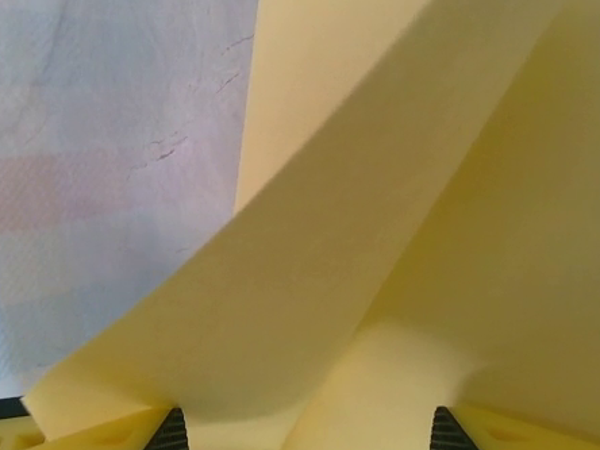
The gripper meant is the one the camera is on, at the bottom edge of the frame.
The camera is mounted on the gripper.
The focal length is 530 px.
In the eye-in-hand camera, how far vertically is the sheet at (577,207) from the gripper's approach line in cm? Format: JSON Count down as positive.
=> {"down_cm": -4.4}
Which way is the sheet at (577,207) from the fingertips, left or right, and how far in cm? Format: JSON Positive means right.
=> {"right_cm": 3.7}
